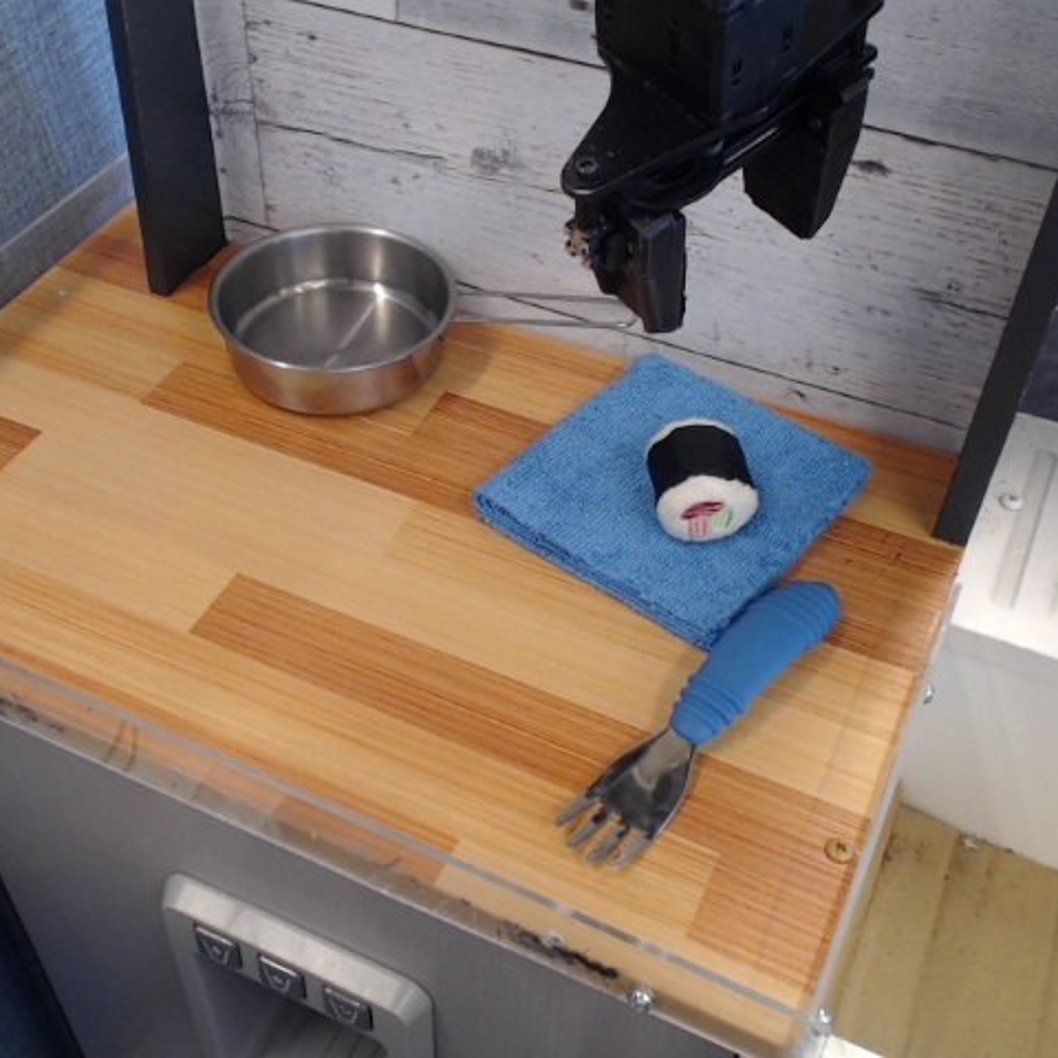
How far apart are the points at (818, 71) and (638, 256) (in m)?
0.07
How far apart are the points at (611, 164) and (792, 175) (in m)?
0.08
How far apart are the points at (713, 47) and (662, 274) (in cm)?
6.2
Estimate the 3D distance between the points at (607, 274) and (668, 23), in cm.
7.9
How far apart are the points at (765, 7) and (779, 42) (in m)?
0.01
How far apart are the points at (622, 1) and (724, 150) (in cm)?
4.8
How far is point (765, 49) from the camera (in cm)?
31.8
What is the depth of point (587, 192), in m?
0.32
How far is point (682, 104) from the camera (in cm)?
33.3
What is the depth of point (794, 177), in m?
0.38
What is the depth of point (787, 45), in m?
0.32
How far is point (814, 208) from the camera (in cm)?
38.3
